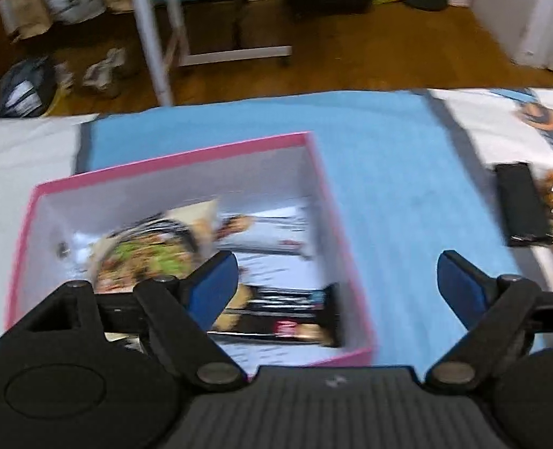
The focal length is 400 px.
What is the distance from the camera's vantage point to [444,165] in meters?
0.457

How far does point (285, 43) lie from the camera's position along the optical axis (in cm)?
135.7

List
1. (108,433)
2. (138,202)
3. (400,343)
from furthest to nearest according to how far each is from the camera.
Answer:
1. (138,202)
2. (400,343)
3. (108,433)

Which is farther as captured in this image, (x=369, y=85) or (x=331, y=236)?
(x=369, y=85)

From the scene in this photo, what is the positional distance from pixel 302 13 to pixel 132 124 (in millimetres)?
1178

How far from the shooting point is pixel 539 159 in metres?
0.447

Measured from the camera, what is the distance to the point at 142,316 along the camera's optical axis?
96 mm

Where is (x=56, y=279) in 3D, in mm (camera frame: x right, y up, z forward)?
(-224, -63, 362)

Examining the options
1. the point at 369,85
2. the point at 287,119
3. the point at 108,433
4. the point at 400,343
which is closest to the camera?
the point at 108,433

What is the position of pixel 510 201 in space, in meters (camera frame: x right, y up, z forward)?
(0.268, 0.020, 0.407)

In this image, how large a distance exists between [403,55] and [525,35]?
0.484m

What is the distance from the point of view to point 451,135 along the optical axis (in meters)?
0.482

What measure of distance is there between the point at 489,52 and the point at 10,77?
1.649 metres

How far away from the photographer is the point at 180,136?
0.511 m

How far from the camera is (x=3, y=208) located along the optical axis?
46.5 centimetres

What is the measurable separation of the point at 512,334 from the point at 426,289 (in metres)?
0.322

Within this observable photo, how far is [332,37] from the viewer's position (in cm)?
136.5

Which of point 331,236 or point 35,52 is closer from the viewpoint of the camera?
point 331,236

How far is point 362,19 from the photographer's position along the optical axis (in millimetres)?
1437

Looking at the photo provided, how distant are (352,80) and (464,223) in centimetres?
94.7

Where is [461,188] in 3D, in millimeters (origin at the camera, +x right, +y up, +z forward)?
(216, 38, 437)

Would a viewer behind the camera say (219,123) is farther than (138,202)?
Yes
